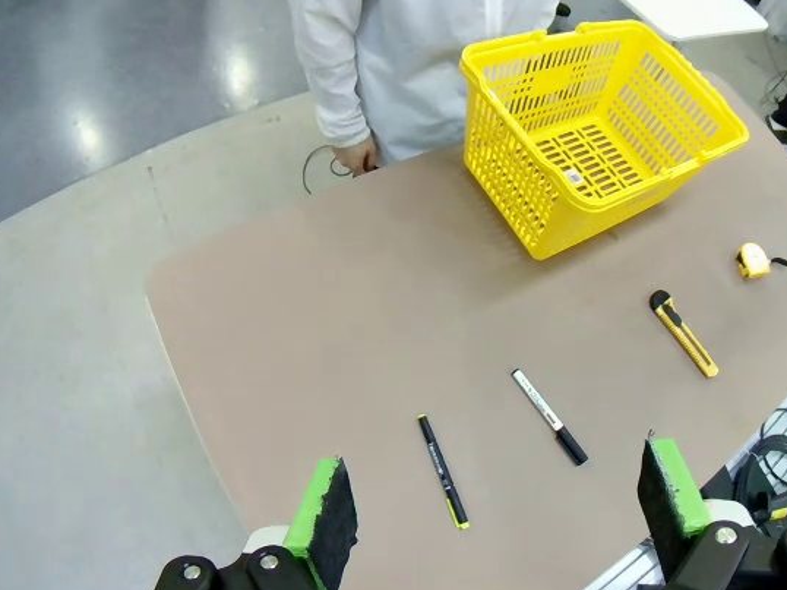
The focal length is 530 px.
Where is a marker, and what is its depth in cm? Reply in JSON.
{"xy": [549, 417], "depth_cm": 61.0}
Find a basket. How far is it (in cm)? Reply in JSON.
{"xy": [501, 174], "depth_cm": 64.7}
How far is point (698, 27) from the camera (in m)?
1.136
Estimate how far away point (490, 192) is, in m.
0.700
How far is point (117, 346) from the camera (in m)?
1.360
